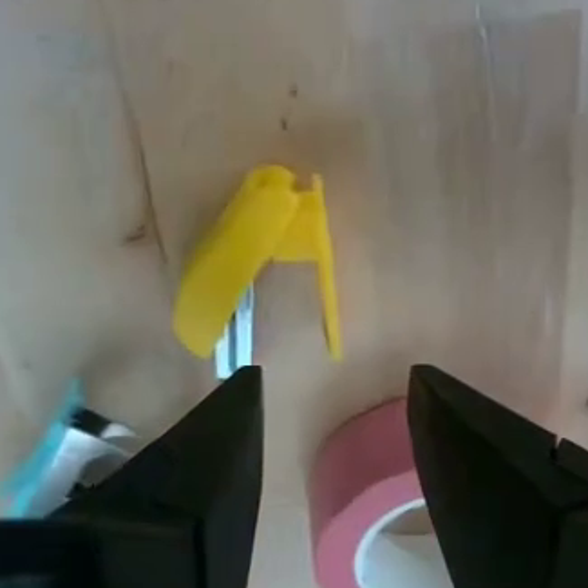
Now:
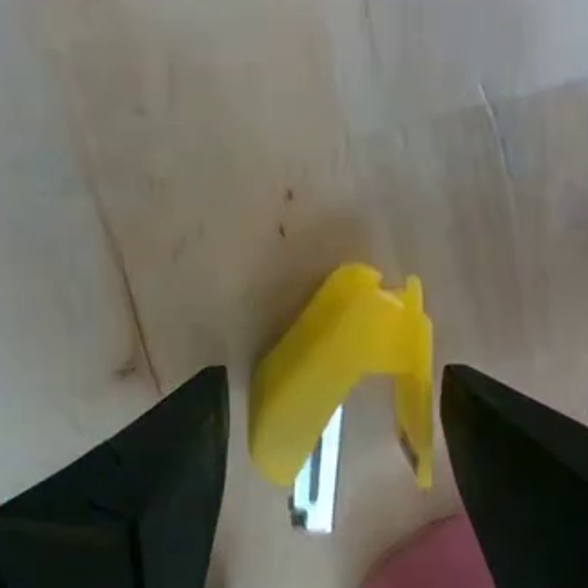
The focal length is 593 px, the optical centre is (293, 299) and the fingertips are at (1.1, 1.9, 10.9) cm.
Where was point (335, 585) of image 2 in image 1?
[295, 445]
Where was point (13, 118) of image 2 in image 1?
out of view
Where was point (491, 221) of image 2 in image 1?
[471, 134]
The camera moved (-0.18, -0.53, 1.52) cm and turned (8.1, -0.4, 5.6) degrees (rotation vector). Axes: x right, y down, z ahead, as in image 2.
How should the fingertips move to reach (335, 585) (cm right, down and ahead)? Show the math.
Same point in image 1: (295, 445)
Lens distortion: small
Without the rotation = (295, 445) rotated by (-8.1, 0.4, -5.6) degrees = (318, 536)
Parallax in y = 536 - 585 = -49 px
Pixels from centre = 536 - 299 = 237 px
Depth = (focal length * move down - pixels from centre * move ahead) / parallax = (593 * (-0.53) - 237 * 1.52) / (-49) = (-314.29 - 360.24) / (-49) = -674.53 / (-49) = 13.8 cm
Right of the camera = (x - centre x) * depth / focal length = (335 - 293) * 13.8 / 593 = 1.0 cm
Down from the camera = (y - centre y) * depth / focal length = (585 - 299) * 13.8 / 593 = 6.7 cm
From the fingertips = (right, down, depth) - fingertips = (1.0, 6.7, 13.8) - (1.1, 1.9, 10.9) = (-0.1, 4.8, 2.9) cm
Between the fingers? no
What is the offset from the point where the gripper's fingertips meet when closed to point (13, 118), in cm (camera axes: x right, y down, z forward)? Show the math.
Same point in image 1: out of view, so can't triangulate
Estimated depth: about 9.6 cm
Right of the camera = (x - centre x) * depth / focal length = (13 - 293) * 9.6 / 593 = -4.5 cm
Down from the camera = (y - centre y) * depth / focal length = (118 - 299) * 9.6 / 593 = -2.9 cm
From the fingertips = (right, down, depth) - fingertips = (-4.5, -2.9, 9.6) - (1.1, 1.9, 10.9) = (-5.6, -4.8, -1.3) cm
Between the fingers? no
